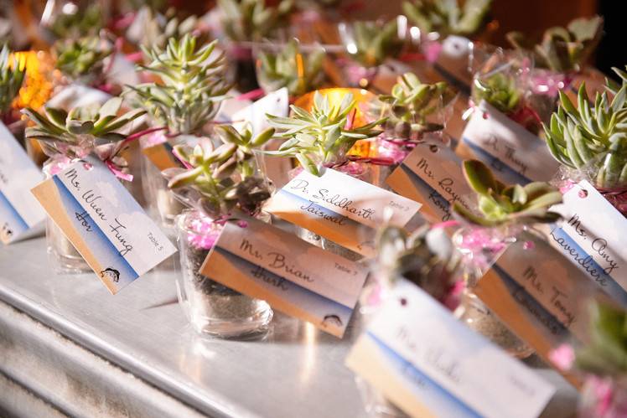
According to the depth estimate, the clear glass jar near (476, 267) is 64 centimetres from the camera.
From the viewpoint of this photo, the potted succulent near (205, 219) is 68 centimetres away.
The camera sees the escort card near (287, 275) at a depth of 67 centimetres.
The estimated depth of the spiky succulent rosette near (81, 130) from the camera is 72 centimetres.
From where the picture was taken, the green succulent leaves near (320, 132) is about 72 centimetres away.
